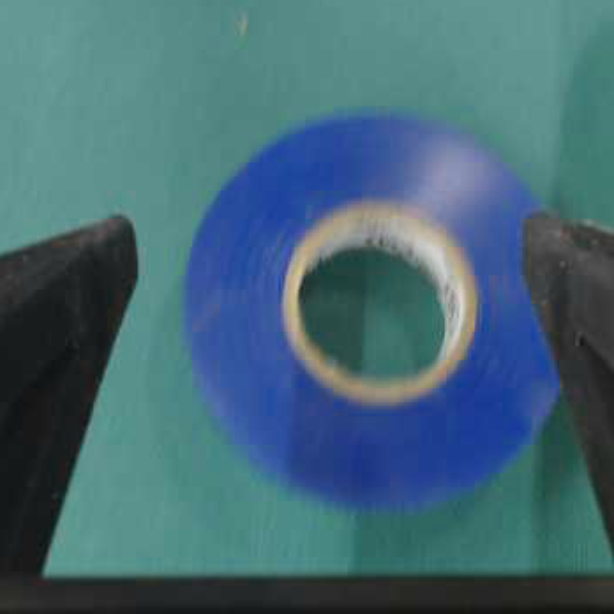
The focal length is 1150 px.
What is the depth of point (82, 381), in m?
0.135
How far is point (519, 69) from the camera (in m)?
0.257
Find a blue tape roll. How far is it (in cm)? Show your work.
Position in the image: (410, 447)
Endpoints: (343, 119), (389, 507)
Apparent size = sqrt((389 - 343)**2 + (507 - 119)**2) = 391 px
True size ~ 7.5 cm
Distance = focal length * true size / apparent size = 1150 * 7.5 / 391 = 22.1 cm
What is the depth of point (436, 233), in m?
0.224
